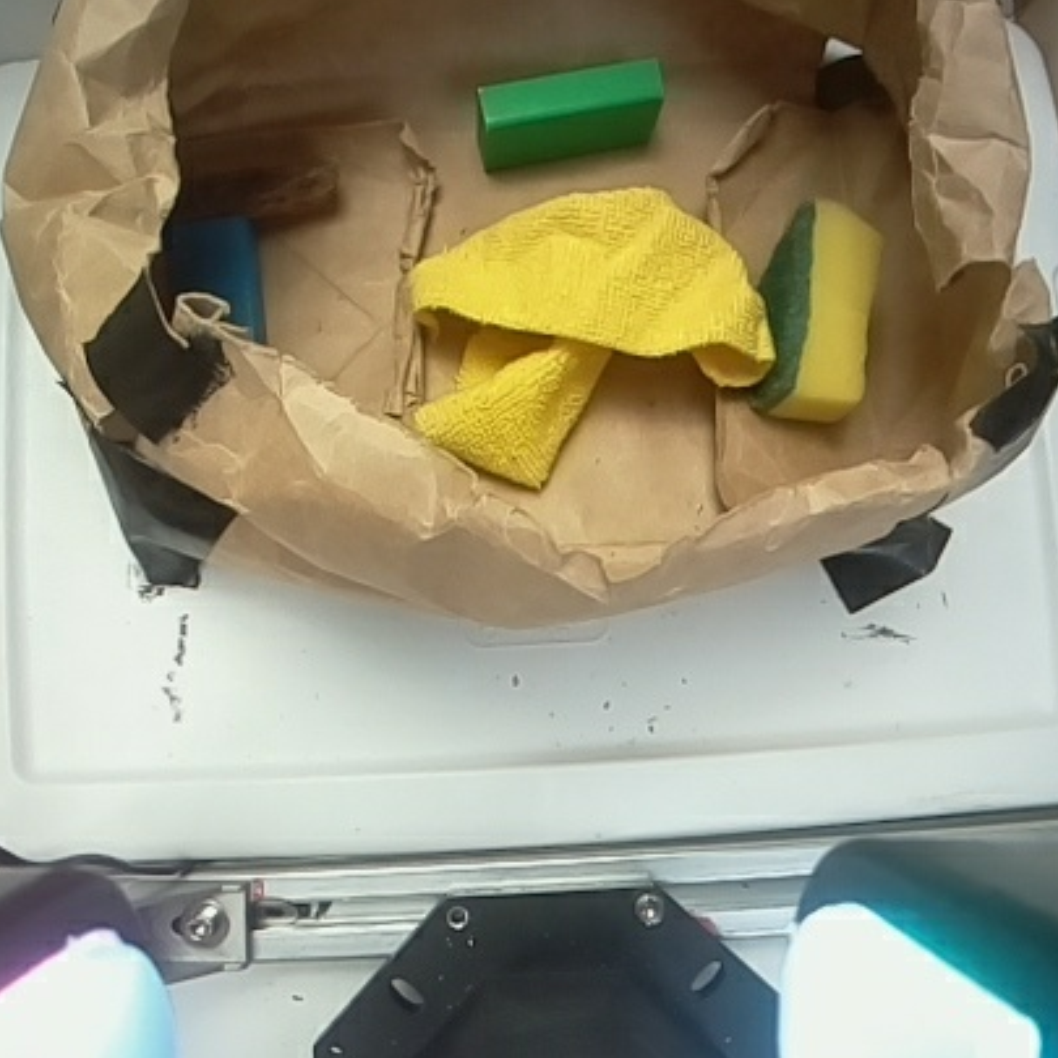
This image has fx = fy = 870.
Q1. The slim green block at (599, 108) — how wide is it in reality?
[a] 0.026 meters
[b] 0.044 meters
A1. [a] 0.026 meters

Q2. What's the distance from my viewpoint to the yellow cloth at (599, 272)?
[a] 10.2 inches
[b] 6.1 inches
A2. [a] 10.2 inches

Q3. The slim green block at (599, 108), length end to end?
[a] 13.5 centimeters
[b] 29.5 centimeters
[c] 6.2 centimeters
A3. [c] 6.2 centimeters

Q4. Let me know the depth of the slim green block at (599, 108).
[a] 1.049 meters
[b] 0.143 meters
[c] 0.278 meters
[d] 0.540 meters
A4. [c] 0.278 meters

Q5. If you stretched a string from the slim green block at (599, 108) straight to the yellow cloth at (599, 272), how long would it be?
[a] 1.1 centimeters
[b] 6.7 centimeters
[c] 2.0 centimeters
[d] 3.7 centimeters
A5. [b] 6.7 centimeters

